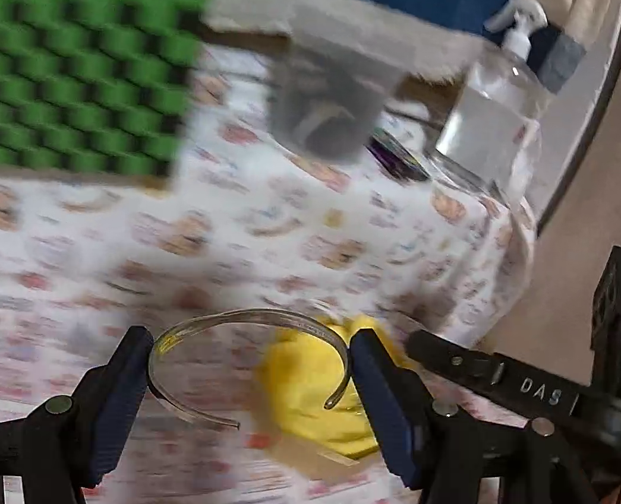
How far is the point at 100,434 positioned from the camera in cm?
6.1

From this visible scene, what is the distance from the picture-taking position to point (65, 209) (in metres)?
0.190

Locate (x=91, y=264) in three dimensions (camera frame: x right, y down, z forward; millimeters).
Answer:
(-153, 10, 224)

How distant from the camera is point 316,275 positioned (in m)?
0.318

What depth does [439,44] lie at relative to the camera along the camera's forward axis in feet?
0.901

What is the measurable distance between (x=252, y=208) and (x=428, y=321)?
269 mm

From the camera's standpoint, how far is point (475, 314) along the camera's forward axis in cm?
46.4

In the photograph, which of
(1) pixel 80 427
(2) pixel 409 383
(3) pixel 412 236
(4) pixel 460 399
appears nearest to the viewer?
(1) pixel 80 427

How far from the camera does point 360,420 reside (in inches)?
9.50

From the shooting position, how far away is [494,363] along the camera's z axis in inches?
6.42

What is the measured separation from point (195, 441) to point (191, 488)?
0.034m

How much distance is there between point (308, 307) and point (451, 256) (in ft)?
0.530

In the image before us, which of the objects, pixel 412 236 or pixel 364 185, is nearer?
pixel 364 185

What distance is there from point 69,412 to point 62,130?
0.142 metres

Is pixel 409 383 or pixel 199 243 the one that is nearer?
pixel 409 383

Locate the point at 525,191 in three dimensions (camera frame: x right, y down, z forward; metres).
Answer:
(0.279, -0.072, 0.405)

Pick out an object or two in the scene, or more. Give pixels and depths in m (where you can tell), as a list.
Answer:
- thin silver bangle [245, 317]
- counter [13, 317]: 0.210 m

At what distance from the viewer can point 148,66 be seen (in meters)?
0.137
